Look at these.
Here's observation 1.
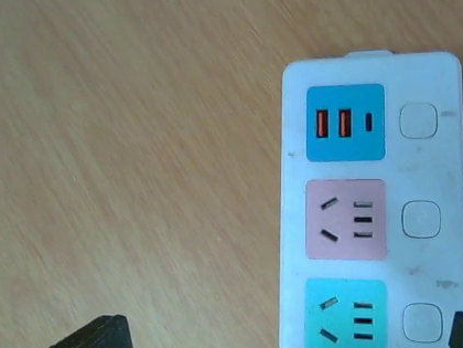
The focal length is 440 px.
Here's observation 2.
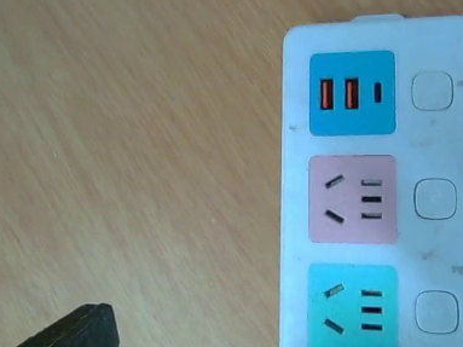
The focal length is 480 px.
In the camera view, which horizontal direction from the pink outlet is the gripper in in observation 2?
Left.
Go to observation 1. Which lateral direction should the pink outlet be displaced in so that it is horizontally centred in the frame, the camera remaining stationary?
Left.
